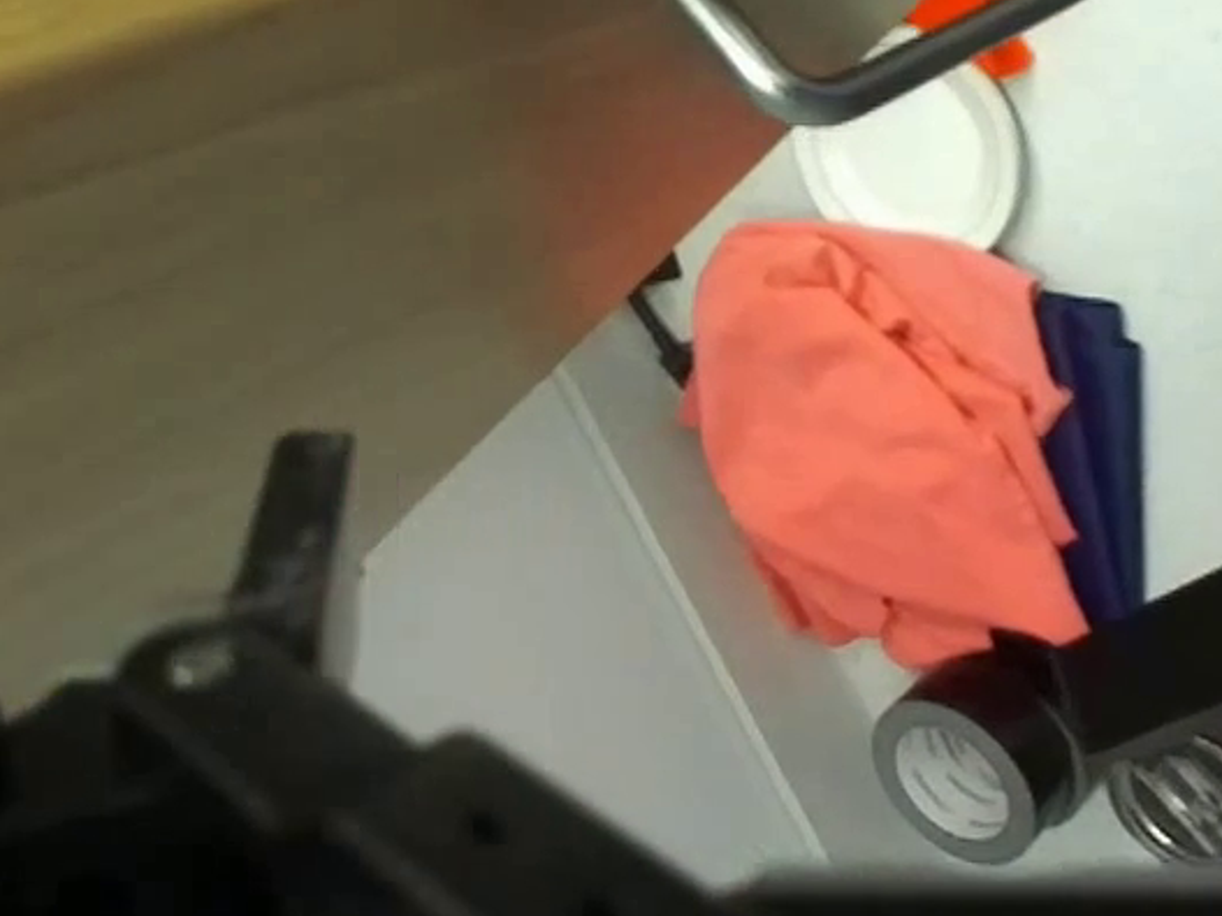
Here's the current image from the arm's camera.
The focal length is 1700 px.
1. If a hook dragged the pink cloth located at (x=877, y=400) horizontally until it lined up with the picture's centre, would it move left or right?
Left
2. Comparing closeness to the camera, which of these claims is a mistake: the tape roll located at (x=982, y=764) is nearer or the metal handle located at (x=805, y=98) is nearer?
The tape roll is nearer
